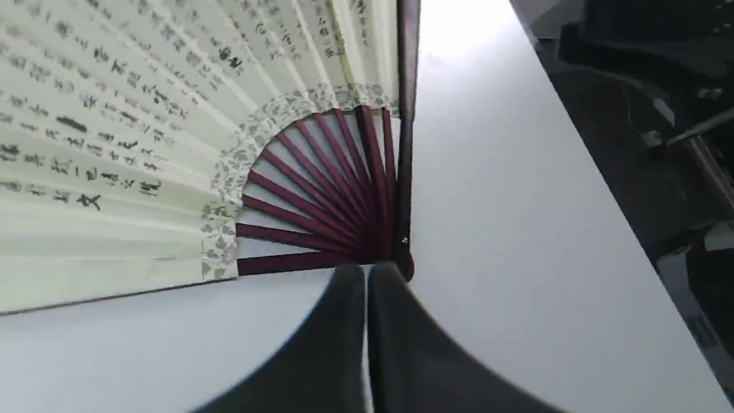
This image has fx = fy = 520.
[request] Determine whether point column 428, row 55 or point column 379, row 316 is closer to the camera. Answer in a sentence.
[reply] Looking at point column 428, row 55 and point column 379, row 316, the camera sits closer to point column 379, row 316.
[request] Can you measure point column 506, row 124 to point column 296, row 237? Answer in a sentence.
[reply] The distance separating point column 506, row 124 and point column 296, row 237 is roughly 298 mm.
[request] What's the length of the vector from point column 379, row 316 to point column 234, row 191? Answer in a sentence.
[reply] In the real scene, point column 379, row 316 and point column 234, row 191 are separated by 242 mm, point to point.
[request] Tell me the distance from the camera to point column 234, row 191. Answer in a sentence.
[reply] The image puts point column 234, row 191 at a depth of 320 mm.
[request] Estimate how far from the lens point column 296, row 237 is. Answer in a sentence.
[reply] In camera coordinates, point column 296, row 237 has a depth of 327 mm.
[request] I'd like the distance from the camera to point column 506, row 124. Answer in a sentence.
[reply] In this image, the depth of point column 506, row 124 is roughly 536 mm.
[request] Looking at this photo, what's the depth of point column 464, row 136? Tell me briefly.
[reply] The scene depth at point column 464, row 136 is 485 mm.
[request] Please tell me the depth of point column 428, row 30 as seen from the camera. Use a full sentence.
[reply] The distance from the camera to point column 428, row 30 comes out to 525 mm.
